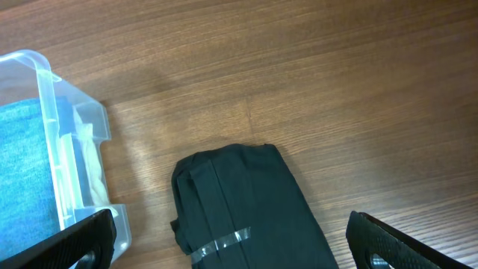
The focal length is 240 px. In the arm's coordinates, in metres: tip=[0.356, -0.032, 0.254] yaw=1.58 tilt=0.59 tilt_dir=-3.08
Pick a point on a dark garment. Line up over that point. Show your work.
Dark garment: pixel (236, 190)
Going straight down, the gripper lands at: (243, 187)
Gap right in the image ≈ -0.010 m
Gap up in the image ≈ -0.004 m
Image right, in the arm's axes = (cos(yaw), sin(yaw)) = (cos(1.58), sin(1.58)) = (-0.009, 1.000)
Image up, in the arm's axes = (-sin(yaw), cos(yaw)) = (-1.000, -0.009)
Move = gap right × image right + gap up × image up = -0.010 × (-0.009, 1.000) + (-0.004) × (-1.000, -0.009) = (0.004, -0.010) m
New position = tip + move = (0.356, -0.032) + (0.004, -0.010) = (0.360, -0.042) m
Length of the move = √(0.004² + (-0.010)²) = 0.011 m
Lined up before moving (within 0.02 m)? 0.011 < 0.02, so yes
